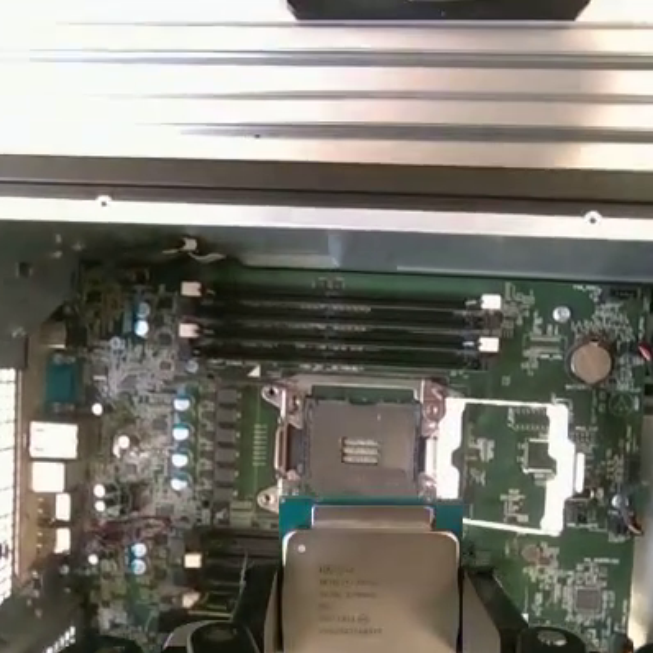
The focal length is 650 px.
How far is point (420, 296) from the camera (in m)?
0.33
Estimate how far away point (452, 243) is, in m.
0.26
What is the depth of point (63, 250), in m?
0.28
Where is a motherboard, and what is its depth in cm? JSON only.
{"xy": [243, 388], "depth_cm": 33.8}
